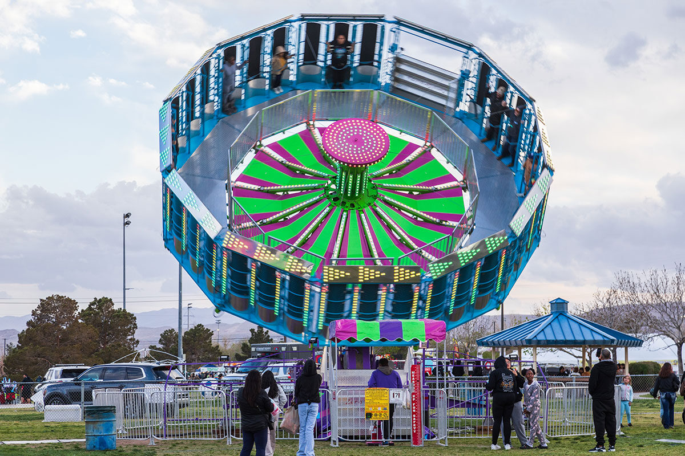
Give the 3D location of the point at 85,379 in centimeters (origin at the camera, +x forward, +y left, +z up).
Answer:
(2581, 810, -480)

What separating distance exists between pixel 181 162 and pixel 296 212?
12.8 feet

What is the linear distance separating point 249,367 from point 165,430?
16468 millimetres

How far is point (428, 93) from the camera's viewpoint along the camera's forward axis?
23438 mm

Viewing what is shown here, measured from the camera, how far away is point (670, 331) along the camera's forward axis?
161 ft

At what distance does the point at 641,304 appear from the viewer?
51000mm

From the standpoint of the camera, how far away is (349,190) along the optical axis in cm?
2347

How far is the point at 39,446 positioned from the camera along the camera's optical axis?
1625 cm

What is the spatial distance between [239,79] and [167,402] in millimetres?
9096

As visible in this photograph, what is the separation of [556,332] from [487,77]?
24.4ft

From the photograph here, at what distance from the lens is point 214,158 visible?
74.5ft

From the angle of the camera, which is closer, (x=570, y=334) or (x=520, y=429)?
(x=520, y=429)

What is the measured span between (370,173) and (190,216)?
6.99 meters

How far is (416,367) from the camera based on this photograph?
52.1ft

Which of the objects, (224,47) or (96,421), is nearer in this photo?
(96,421)

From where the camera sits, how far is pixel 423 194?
24.6 m

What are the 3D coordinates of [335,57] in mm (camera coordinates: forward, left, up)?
(22688, 182, 4725)

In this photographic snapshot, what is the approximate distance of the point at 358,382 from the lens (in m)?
17.6

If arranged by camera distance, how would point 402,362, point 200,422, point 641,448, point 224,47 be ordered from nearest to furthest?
point 641,448 < point 200,422 < point 224,47 < point 402,362

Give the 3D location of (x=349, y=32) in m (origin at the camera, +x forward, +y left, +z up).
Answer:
(22.08, -0.19, 5.28)

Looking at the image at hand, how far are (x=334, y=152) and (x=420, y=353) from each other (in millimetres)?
11933

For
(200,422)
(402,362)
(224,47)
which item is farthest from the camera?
(402,362)
